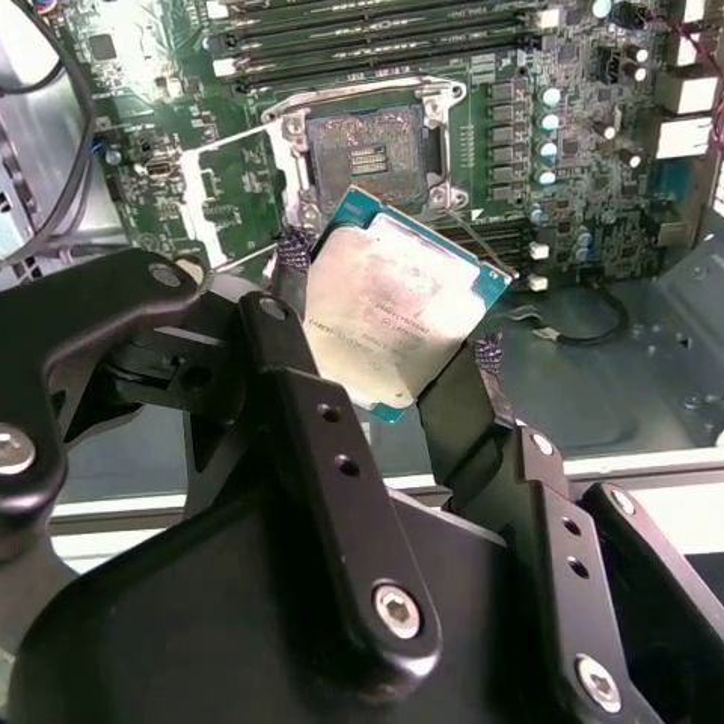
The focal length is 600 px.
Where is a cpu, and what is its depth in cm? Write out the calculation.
Location: (398, 309)
Edges: (310, 268), (454, 352)
Size in pixels = sqrt((454 - 310)^2 + (352 - 268)^2) = 167 px
Actual size ≈ 4.1 cm
Depth = focal length * actual size / size in pixels = 600 * 4.1 / 167 = 14.7 cm
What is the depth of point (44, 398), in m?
0.070
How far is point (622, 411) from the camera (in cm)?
26.7
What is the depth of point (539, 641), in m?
0.071
